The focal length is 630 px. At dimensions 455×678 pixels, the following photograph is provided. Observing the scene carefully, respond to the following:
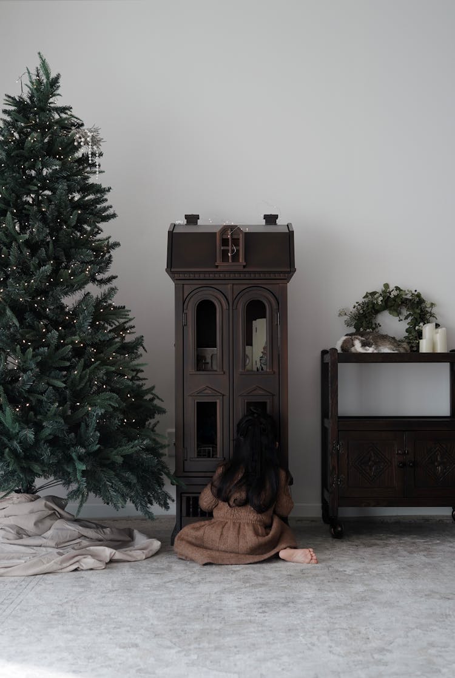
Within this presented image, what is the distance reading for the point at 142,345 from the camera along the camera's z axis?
3684 mm

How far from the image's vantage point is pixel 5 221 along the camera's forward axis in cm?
324

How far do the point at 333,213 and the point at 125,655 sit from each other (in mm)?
3063

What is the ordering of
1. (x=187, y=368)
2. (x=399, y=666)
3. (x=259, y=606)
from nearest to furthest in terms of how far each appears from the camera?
(x=399, y=666)
(x=259, y=606)
(x=187, y=368)

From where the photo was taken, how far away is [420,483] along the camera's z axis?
3.73 metres

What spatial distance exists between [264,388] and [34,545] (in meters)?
1.49

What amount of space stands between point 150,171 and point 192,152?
31 centimetres

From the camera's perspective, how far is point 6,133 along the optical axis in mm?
3330

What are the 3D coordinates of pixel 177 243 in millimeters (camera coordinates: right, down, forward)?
(-291, -553, 3654)

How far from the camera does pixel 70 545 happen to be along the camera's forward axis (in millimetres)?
3254

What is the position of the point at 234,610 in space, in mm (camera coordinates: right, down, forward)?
(28, 1094, 2537)

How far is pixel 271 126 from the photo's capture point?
167 inches

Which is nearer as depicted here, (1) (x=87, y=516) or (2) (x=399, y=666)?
(2) (x=399, y=666)

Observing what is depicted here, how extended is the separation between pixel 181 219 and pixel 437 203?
5.70 feet

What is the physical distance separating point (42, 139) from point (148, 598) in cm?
235

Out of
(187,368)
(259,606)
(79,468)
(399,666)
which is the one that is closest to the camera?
(399,666)

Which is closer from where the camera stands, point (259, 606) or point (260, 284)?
point (259, 606)

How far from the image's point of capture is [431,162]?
4.26 metres

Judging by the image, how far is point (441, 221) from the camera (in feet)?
14.0

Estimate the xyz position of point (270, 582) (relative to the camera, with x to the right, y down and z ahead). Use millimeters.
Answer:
(197, 1120, 2895)

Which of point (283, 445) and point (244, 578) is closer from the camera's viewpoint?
point (244, 578)

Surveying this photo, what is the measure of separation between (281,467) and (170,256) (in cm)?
135

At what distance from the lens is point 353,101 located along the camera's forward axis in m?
4.26
